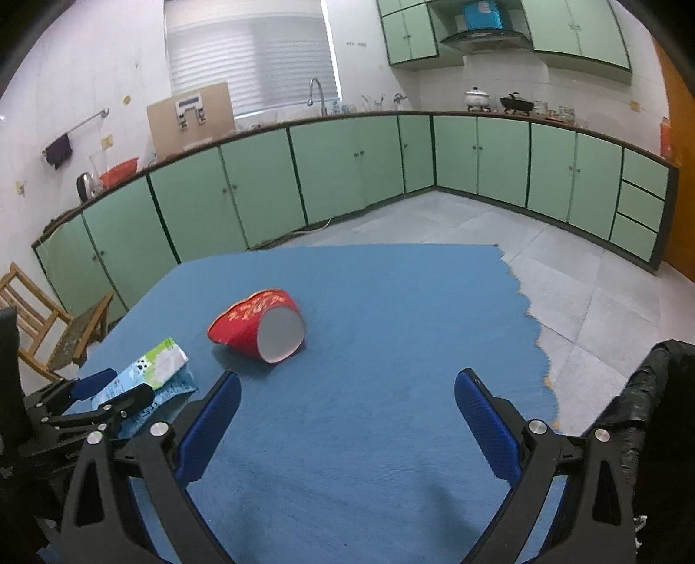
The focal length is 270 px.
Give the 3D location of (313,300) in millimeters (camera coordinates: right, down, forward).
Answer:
(-36, 5, 285)

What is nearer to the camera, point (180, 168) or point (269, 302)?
point (269, 302)

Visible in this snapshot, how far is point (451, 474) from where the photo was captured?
122 millimetres

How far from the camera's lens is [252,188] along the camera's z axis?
55.84 inches

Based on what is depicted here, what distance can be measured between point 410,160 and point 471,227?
2.831 ft

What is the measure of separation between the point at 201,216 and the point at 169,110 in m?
0.76

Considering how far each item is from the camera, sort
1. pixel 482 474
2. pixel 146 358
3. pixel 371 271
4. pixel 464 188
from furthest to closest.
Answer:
pixel 464 188 > pixel 371 271 > pixel 146 358 > pixel 482 474

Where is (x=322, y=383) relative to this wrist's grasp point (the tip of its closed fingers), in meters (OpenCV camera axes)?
(-0.020, 0.031, 0.067)

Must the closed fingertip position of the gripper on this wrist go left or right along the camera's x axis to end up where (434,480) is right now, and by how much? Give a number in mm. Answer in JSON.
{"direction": "right", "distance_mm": 49}

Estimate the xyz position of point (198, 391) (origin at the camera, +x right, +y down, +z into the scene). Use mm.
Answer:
(-132, 86, 199)

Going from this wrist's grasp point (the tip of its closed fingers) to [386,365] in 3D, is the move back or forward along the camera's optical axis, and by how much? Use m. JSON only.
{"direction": "forward", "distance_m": 0.071}

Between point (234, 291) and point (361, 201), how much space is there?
173.8 centimetres

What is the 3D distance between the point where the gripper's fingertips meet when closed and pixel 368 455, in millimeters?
66

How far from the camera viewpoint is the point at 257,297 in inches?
9.66

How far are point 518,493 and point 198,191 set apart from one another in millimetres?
1605

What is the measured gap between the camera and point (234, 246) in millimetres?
1517

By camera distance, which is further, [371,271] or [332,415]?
[371,271]

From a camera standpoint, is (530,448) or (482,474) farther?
(482,474)

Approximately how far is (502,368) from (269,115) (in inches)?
67.32

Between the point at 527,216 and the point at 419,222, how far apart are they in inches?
35.89

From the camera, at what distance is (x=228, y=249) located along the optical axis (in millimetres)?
1500

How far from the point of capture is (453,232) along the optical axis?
1535 millimetres

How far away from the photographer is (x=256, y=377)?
0.21 meters

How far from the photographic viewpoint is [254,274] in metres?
0.36

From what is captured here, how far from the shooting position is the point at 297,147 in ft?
4.77

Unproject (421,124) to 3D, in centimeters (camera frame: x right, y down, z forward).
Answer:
(64.6, -147.9, 190.5)

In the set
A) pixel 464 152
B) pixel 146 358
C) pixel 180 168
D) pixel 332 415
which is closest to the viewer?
pixel 332 415
